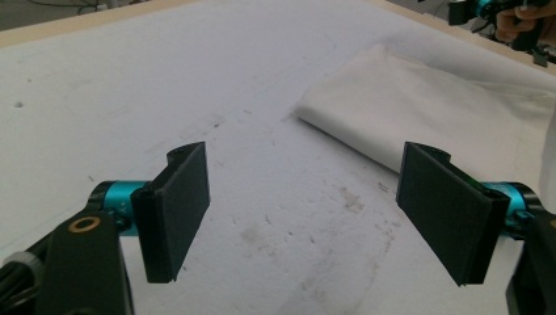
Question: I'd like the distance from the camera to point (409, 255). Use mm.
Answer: That's 177 millimeters.

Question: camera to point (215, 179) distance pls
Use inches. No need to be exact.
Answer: Point (215, 179) sits about 8 inches away.

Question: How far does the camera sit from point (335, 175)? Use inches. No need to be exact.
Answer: Around 8 inches.

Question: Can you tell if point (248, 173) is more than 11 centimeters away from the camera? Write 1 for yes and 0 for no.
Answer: 1

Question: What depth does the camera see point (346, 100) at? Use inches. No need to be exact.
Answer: 10 inches.

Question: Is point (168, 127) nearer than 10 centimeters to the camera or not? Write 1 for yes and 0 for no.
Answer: 0

